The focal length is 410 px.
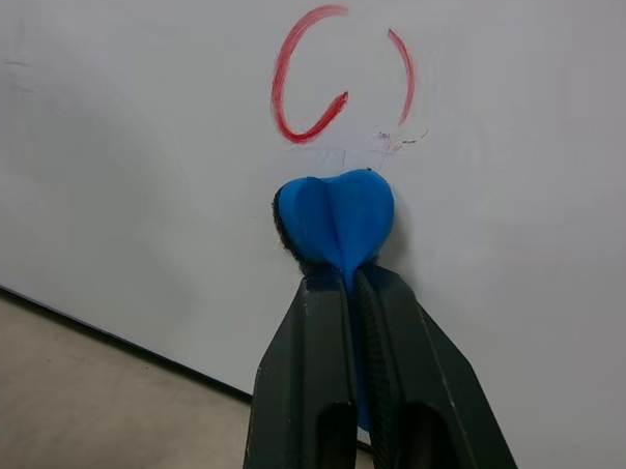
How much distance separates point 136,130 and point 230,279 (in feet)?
0.18

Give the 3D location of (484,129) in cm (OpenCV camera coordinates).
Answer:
(4.4, -2.7, 10.5)

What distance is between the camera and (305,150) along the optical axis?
0.12 metres

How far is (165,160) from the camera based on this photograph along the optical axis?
0.12m

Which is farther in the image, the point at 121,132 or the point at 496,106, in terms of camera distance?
the point at 121,132

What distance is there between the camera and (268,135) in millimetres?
117

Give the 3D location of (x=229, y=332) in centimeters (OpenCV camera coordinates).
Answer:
(-3.0, 3.5, 14.5)

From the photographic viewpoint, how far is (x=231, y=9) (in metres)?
0.11

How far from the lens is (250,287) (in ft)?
0.44

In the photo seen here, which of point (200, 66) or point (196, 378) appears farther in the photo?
point (196, 378)

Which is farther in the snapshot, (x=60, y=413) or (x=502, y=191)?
(x=60, y=413)

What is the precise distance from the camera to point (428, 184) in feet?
0.37

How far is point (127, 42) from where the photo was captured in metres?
0.11

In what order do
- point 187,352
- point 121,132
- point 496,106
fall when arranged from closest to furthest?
1. point 496,106
2. point 121,132
3. point 187,352

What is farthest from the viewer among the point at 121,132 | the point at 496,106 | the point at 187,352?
the point at 187,352

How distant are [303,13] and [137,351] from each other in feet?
0.44

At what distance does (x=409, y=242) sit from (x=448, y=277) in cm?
1.5

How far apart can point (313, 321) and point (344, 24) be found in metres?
0.08

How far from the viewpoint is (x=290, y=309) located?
0.263ft

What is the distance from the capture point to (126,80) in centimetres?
11.8

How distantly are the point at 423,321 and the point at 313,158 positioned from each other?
60 mm

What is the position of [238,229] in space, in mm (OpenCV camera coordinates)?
(-23, -2, 128)

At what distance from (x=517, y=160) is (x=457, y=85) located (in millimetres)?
25
